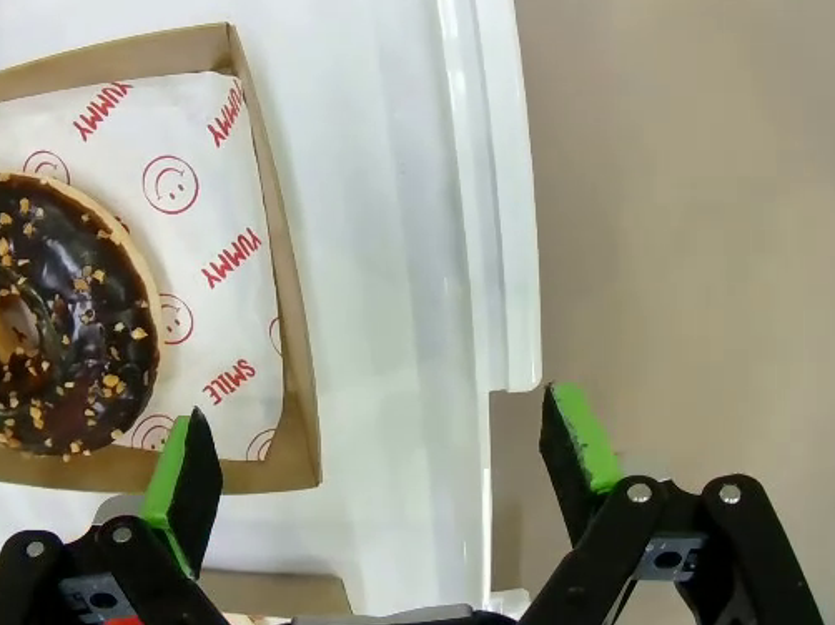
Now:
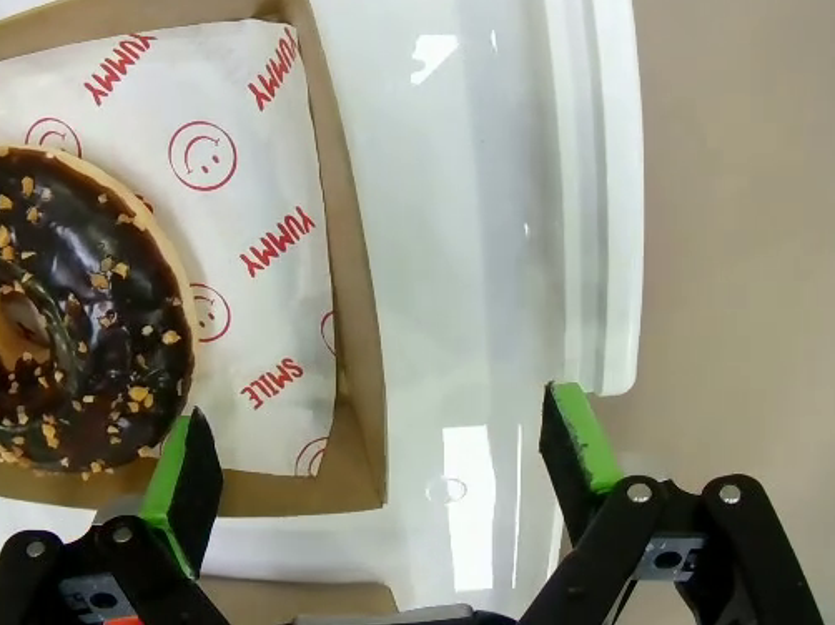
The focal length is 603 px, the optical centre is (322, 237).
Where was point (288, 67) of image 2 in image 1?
[237, 111]
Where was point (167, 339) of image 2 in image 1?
[135, 335]
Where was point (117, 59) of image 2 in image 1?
[100, 102]
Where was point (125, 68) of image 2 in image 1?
[107, 111]
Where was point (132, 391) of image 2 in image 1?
[106, 378]
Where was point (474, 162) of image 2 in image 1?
[396, 190]
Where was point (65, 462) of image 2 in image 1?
[49, 443]
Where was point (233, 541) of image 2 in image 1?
hidden
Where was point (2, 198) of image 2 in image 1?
[3, 215]
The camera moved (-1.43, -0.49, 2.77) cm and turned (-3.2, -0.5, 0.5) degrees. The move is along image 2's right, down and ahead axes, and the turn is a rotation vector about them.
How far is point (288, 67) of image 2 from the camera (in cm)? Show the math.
Match in image 1: (237, 111)
Lens distortion: small
Corrected for the turn = (237, 111) rotated by (3.2, 0.5, -0.5) degrees = (240, 76)
Parallax in x = 240 - 288 = -48 px
Pixels from centre = 240 - 322 = -82 px
Depth = (focal length · move right - pixels from centre · move ahead) / parallax = (603 · (-1.43) - (-82) · 2.77) / (-48) = (-862.29 - (-227.14)) / (-48) = -635.15 / (-48) = 13.2 cm
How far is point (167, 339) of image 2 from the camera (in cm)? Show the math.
Match in image 1: (135, 335)
Lens distortion: small
Corrected for the turn = (135, 335) rotated by (3.2, 0.5, -0.5) degrees = (143, 302)
Parallax in y = 302 - 339 = -37 px
Pixels from centre = 302 - 237 = 65 px
Depth = (focal length · move down - pixels from centre · move ahead) / parallax = (603 · (-0.49) - 65 · 2.77) / (-37) = (-295.47 - 180.05) / (-37) = -475.52 / (-37) = 12.9 cm
